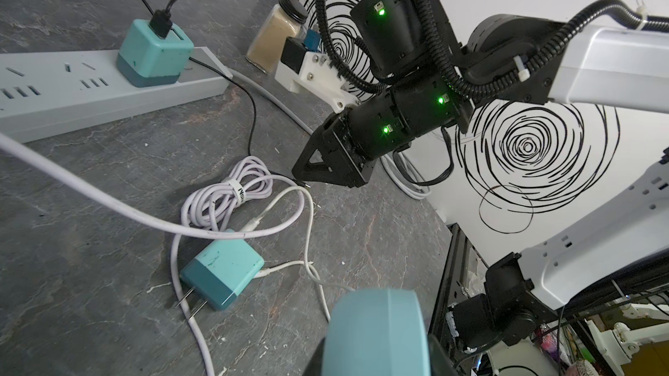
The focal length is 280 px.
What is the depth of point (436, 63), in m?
0.217
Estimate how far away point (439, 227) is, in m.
0.632
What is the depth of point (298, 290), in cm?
28.3
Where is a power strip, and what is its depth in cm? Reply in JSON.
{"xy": [47, 94], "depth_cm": 18.7}
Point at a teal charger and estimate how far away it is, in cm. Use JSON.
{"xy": [152, 57], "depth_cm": 22.1}
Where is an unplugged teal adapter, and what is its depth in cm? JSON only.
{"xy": [224, 267], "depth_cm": 21.1}
